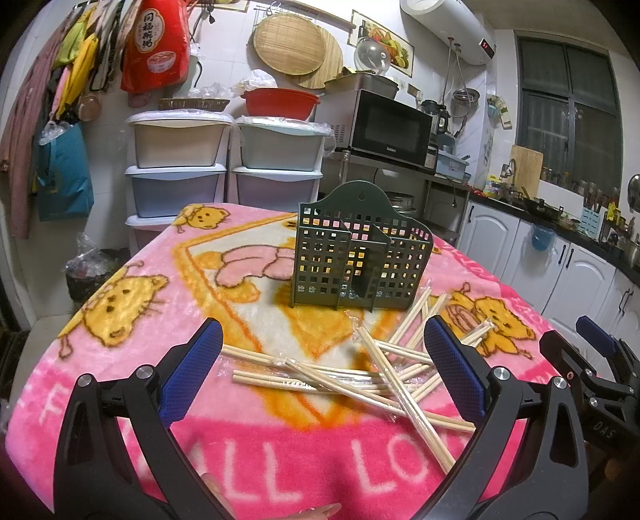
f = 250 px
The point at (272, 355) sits 233 millimetres from the camera.
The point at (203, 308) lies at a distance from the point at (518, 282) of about 1812 millimetres.
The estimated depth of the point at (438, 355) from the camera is 91 millimetres.
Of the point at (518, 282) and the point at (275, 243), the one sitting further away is the point at (518, 282).
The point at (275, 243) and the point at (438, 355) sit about 453 millimetres from each other.
